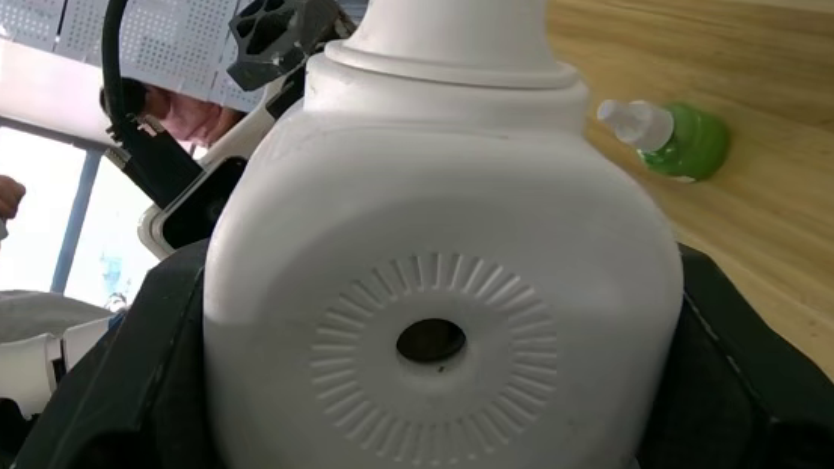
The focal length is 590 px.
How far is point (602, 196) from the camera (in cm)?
6.5
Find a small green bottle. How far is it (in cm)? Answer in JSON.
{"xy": [680, 139], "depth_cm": 33.4}
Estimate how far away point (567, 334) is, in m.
0.07
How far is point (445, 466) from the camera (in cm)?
7.6
